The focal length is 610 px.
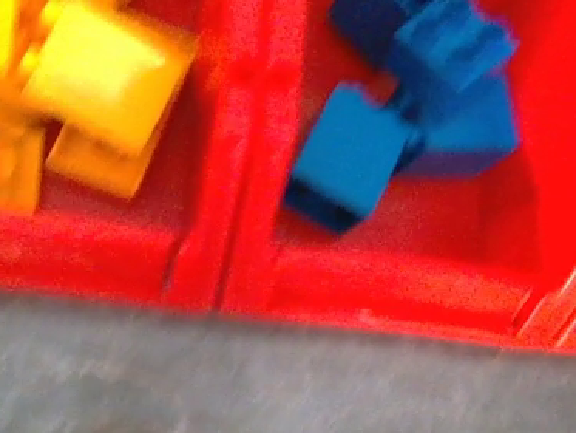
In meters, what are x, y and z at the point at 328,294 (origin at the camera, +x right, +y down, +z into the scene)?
(0.013, 0.025, 0.194)

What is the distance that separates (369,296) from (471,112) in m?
0.083

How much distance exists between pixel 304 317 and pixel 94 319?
7.5 cm

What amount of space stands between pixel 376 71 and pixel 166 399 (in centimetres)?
15.7

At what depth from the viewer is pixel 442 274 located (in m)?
0.197

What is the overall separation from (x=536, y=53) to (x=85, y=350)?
0.198m

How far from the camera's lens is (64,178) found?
216 mm

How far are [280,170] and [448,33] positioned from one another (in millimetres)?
91

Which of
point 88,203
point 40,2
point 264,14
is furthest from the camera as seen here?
point 88,203

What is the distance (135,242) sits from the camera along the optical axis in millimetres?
176

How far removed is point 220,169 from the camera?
163 millimetres

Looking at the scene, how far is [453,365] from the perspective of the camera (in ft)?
0.784

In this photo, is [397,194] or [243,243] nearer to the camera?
[243,243]

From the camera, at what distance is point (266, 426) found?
21.4 centimetres

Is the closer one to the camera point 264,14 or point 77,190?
point 264,14

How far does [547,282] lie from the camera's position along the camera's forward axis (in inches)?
8.08

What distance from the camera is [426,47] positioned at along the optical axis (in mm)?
213

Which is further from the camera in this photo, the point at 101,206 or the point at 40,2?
the point at 101,206

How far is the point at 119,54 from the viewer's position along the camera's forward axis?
18.1 cm

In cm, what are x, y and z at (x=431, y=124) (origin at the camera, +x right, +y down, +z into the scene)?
(5.2, -3.3, 22.5)

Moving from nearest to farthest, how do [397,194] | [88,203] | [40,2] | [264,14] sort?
[264,14] < [40,2] < [88,203] < [397,194]

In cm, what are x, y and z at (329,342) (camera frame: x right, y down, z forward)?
(1.6, 4.8, 22.9)

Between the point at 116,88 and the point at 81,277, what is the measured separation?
5.7 cm
